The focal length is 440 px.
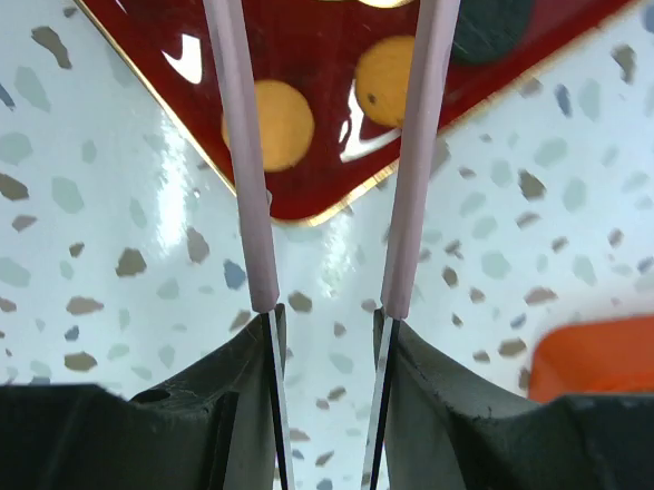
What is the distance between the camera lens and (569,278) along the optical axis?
0.268 m

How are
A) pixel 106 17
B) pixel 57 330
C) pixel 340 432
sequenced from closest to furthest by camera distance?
pixel 106 17 → pixel 57 330 → pixel 340 432

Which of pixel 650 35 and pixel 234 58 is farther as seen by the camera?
pixel 650 35

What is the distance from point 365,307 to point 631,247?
0.545ft

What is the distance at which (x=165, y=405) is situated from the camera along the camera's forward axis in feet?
0.211

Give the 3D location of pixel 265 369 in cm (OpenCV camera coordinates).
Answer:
(-1.5, 3.1, 10.9)

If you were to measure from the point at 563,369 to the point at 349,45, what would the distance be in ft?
0.722

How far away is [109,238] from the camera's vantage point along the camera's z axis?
237 mm

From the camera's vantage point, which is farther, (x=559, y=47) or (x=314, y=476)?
(x=314, y=476)

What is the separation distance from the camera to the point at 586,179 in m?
0.243

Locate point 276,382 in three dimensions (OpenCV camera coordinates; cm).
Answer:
(-1.4, 4.0, 12.5)

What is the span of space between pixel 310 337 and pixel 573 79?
20.2 cm

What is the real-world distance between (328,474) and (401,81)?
0.900ft

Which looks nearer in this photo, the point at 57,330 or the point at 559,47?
the point at 559,47

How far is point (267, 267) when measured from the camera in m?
0.100

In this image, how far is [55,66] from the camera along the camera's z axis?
20.4 cm

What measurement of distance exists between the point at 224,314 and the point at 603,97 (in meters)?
0.239

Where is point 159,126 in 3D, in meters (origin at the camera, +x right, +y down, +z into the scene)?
(-0.082, -0.058, 0.217)

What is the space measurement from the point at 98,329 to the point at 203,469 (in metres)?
0.232

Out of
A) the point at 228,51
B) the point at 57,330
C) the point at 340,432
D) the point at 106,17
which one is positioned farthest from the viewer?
the point at 340,432

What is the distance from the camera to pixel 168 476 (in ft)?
0.176

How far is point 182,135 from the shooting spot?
21.9cm

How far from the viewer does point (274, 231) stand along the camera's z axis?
24.3cm
